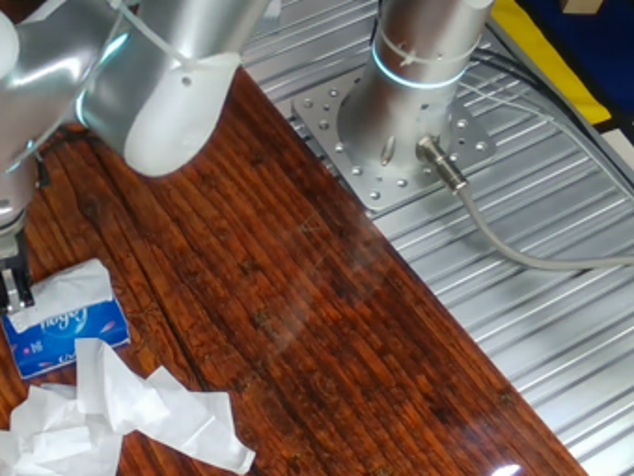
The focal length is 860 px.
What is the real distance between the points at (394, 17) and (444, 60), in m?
0.081
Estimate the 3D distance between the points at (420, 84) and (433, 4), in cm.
12.4
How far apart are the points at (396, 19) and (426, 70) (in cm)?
7.4
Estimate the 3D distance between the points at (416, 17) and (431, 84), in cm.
10.6
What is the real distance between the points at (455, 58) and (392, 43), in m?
0.078
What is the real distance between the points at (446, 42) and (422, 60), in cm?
4.0
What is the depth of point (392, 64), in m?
1.071
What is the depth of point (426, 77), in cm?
106.3
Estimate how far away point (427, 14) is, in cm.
98.2
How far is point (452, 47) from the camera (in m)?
1.019
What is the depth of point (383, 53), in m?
1.076
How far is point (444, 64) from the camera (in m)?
1.043
